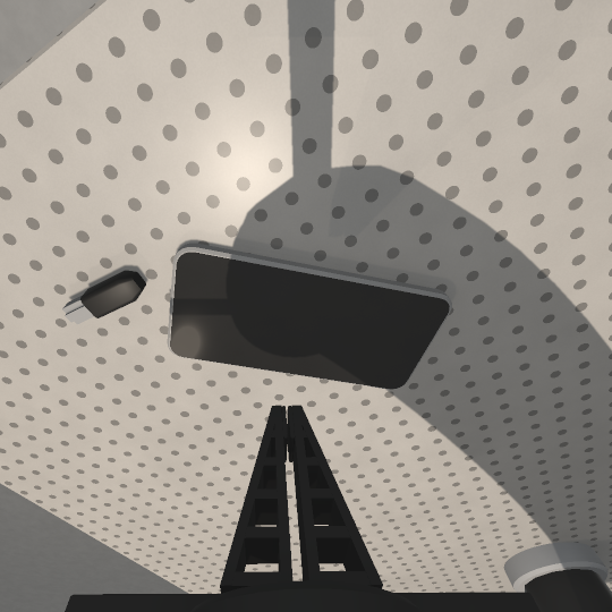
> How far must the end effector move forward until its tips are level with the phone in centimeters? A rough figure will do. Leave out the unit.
6
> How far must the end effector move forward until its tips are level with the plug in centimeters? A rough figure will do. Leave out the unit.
5
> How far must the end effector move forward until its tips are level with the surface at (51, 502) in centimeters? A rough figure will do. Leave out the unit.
7
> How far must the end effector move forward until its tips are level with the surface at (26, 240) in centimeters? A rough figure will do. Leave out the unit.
7
